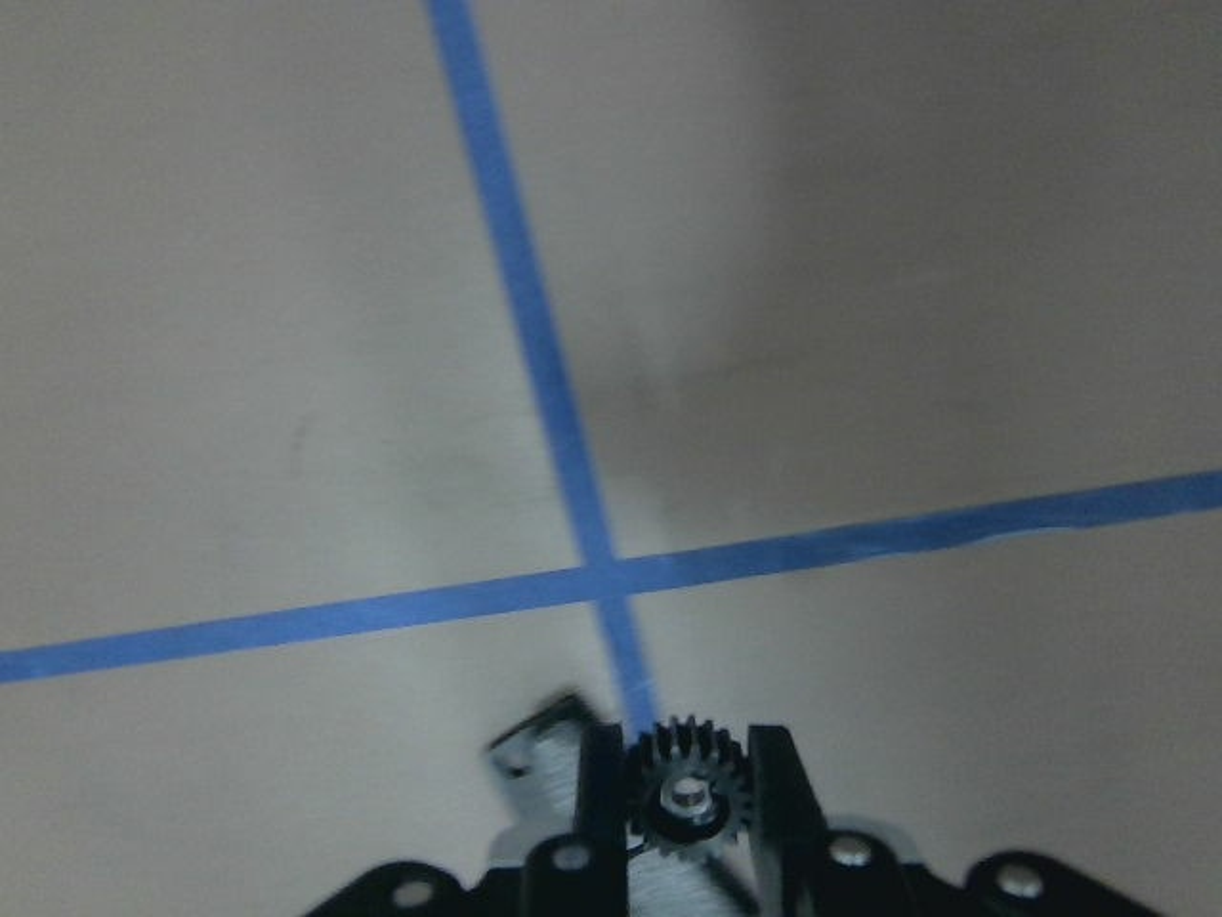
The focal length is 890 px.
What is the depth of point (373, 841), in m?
0.263
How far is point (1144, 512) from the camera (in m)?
0.220
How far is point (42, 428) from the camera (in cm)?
23.7
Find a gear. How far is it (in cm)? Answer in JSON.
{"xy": [690, 782], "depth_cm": 14.3}
